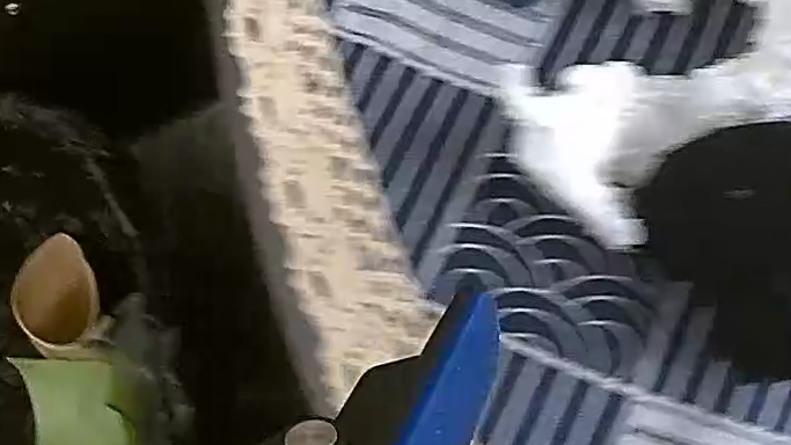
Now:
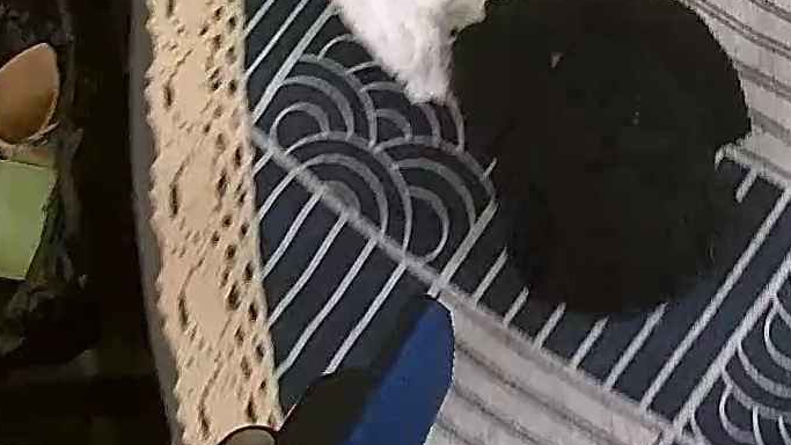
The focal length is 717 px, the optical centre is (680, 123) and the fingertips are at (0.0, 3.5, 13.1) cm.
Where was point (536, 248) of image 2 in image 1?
[729, 345]
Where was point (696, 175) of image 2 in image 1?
out of view
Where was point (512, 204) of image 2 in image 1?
[708, 315]
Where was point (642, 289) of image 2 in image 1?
out of view
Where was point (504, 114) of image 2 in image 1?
[697, 245]
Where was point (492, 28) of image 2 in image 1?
[669, 177]
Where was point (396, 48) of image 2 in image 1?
[593, 210]
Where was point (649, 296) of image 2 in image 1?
out of view
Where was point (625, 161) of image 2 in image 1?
[788, 261]
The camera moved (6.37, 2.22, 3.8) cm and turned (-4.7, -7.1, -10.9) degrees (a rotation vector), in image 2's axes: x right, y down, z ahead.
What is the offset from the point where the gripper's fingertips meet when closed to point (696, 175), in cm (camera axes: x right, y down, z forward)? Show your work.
Same point in image 1: out of view, so can't triangulate
Depth by eye ≈ 16.1 cm
Right of the camera = (x - centre x) * depth / focal length = (696 - 680) * 16.1 / 717 = 0.4 cm
Down from the camera = (y - centre y) * depth / focal length = (175 - 123) * 16.1 / 717 = 1.2 cm
From the fingertips = (right, down, depth) - fingertips = (0.4, 1.2, 16.1) - (0.0, 3.5, 13.1) = (0.4, -2.3, 3.0) cm
Between the fingers? no
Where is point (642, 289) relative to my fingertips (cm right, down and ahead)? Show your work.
Same point in image 1: out of view, so can't triangulate
Depth by eye ≈ 15.7 cm
Right of the camera = (x - centre x) * depth / focal length = (642 - 680) * 15.7 / 717 = -0.8 cm
Down from the camera = (y - centre y) * depth / focal length = (289 - 123) * 15.7 / 717 = 3.6 cm
From the fingertips = (right, down, depth) - fingertips = (-0.8, 3.6, 15.7) - (0.0, 3.5, 13.1) = (-0.8, 0.1, 2.6) cm
Between the fingers? no
